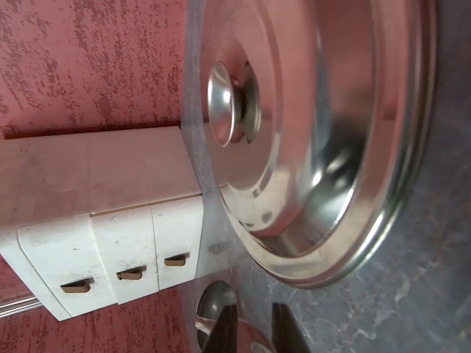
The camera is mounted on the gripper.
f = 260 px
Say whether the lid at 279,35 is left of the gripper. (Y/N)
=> N
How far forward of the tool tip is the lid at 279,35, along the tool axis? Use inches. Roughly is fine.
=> 4
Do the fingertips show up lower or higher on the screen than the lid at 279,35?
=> lower
